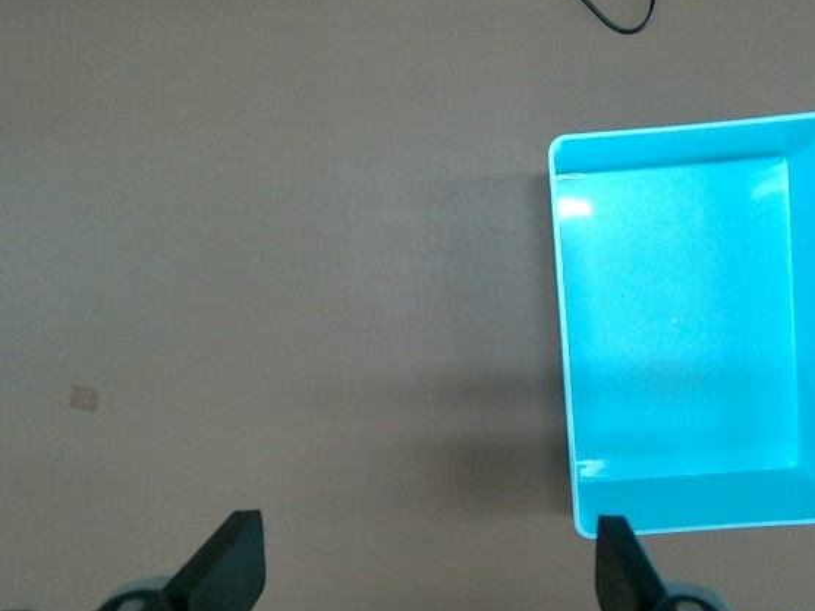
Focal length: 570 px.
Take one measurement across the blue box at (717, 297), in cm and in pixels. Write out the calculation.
Real size: about 31.8 cm
Endpoints: (707, 123), (732, 526)
Apparent size = sqrt((732 - 707)^2 + (526 - 123)^2) = 404 px
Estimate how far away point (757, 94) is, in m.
0.519
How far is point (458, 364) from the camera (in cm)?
54.9
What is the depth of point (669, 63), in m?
0.520
